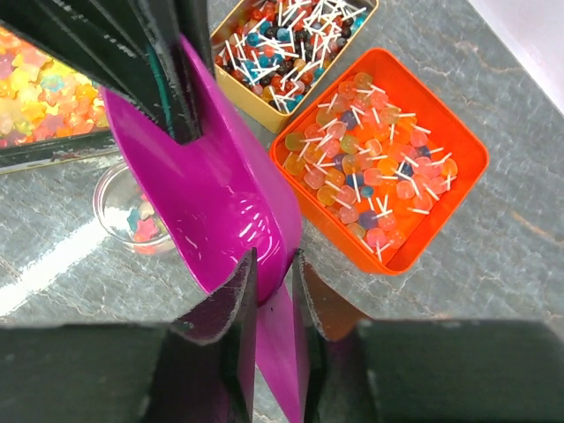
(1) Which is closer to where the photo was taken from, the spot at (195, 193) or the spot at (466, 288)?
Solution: Should be the spot at (195, 193).
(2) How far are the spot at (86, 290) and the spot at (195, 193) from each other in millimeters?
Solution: approx 249 millimeters
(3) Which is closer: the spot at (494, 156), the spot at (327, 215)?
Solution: It looks like the spot at (327, 215) is nearer.
